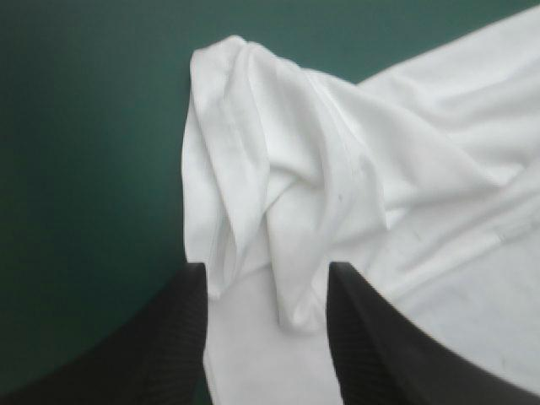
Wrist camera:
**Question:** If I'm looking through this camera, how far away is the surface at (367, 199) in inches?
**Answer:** The surface at (367, 199) sits about 11.0 inches away.

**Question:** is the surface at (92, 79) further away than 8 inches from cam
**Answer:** Yes

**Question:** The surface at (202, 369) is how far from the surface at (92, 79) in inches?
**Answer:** 8.0 inches

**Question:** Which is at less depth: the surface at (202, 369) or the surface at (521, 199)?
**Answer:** Closer: the surface at (202, 369)

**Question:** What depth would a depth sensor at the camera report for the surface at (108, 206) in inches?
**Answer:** About 10.7 inches from the camera.

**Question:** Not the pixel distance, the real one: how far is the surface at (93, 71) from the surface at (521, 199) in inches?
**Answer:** My estimate is 12.5 inches.

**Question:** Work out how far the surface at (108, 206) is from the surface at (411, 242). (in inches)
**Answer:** That's roughly 8.0 inches.

